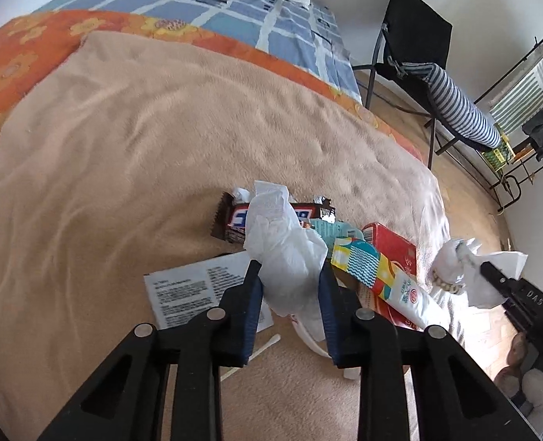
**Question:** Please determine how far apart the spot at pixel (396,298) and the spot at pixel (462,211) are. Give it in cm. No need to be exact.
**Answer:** 147cm.

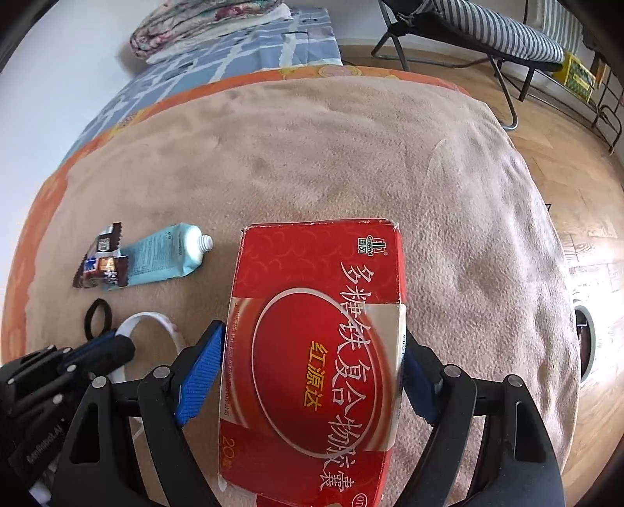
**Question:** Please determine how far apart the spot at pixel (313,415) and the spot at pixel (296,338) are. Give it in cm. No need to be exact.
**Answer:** 3cm.

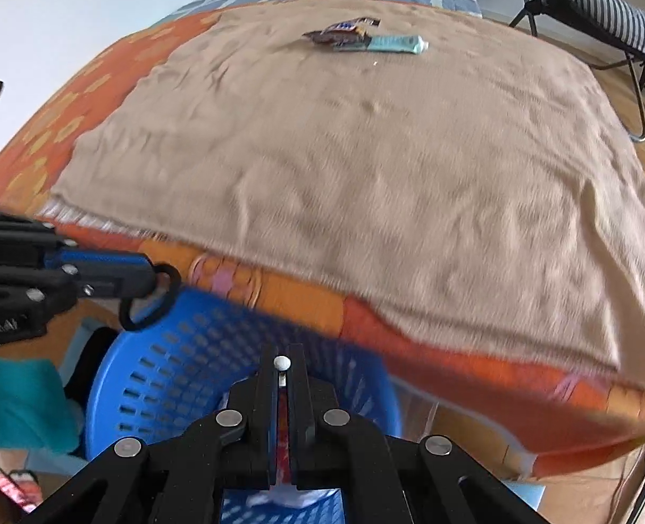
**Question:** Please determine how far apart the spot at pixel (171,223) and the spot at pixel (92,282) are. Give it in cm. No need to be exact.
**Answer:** 11cm.

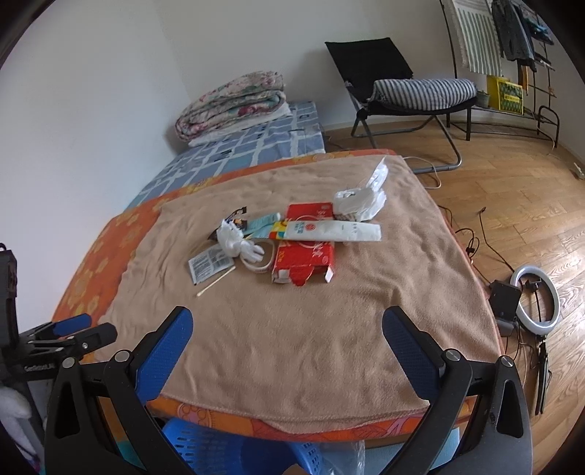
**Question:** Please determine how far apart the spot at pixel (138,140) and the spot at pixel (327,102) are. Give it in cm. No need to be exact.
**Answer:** 140cm.

